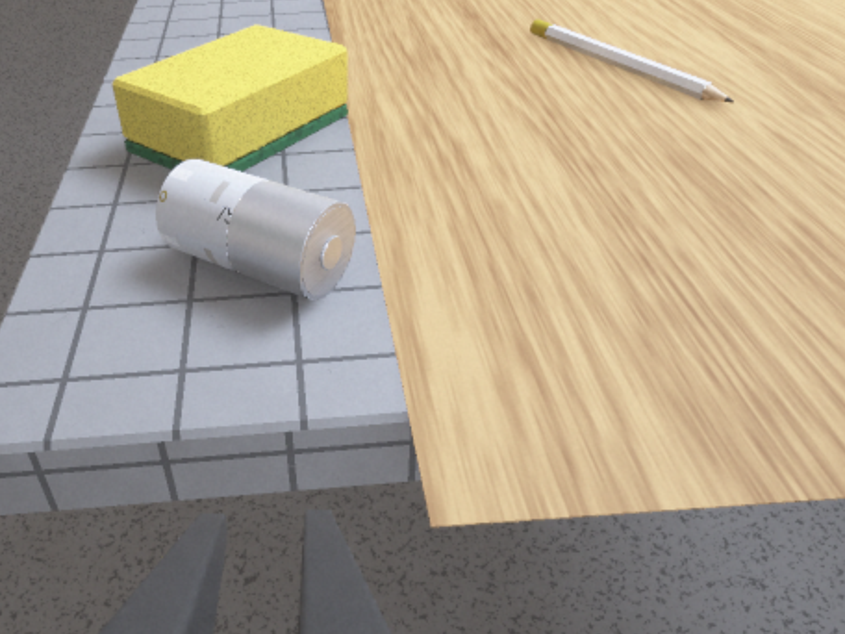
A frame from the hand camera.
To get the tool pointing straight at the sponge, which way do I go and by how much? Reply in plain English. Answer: Roughly 0.03 meters to the left and 0.06 meters up.
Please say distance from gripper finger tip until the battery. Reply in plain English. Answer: About 0.13 meters straight-line.
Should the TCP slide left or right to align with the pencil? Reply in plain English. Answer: Hmm, right.
